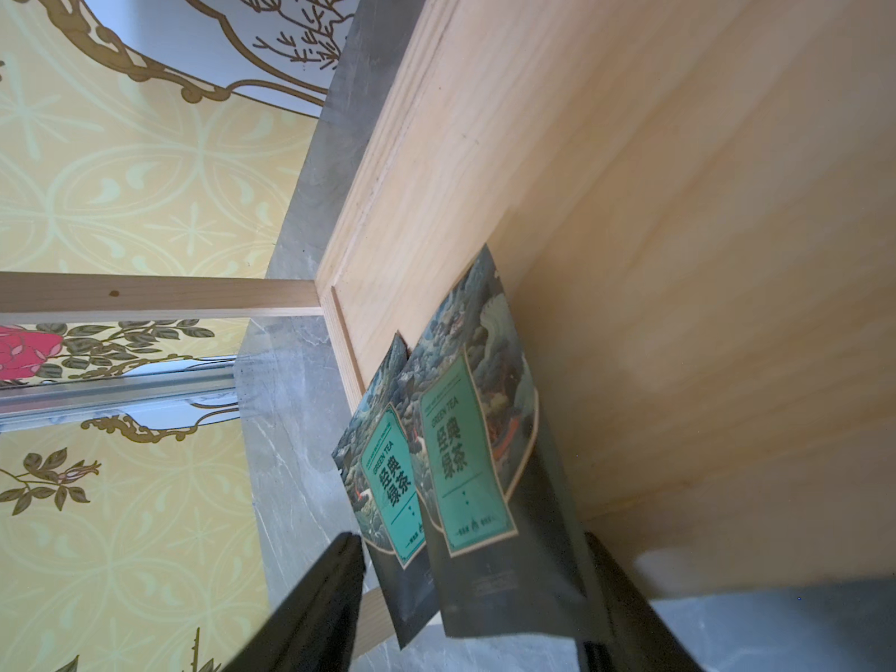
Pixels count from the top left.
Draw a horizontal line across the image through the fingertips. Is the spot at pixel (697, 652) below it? Yes.
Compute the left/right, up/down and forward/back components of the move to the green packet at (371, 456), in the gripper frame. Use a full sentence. Move the gripper 0.041 m left, 0.033 m down and 0.068 m forward.
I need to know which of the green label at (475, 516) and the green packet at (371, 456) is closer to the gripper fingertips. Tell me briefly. It's the green label that's closer.
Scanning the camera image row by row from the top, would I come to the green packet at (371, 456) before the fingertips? Yes.
